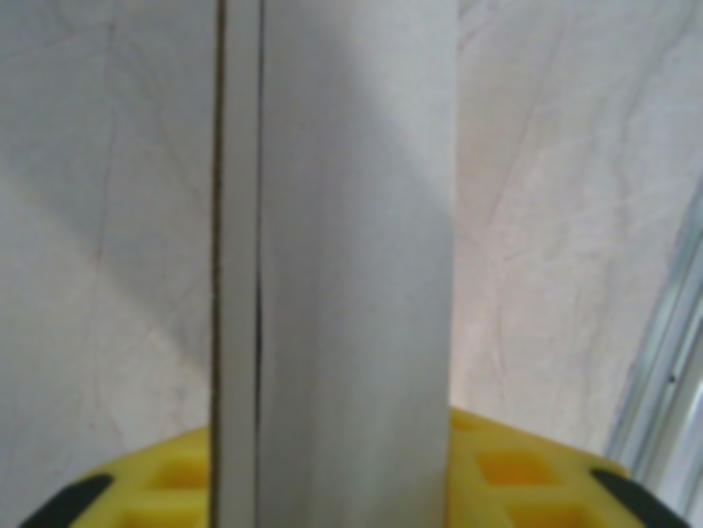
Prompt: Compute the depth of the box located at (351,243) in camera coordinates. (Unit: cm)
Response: 6.7 centimeters

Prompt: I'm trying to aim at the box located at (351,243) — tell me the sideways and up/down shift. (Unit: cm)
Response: 0.0 centimeters to the right, then 4.6 centimeters up

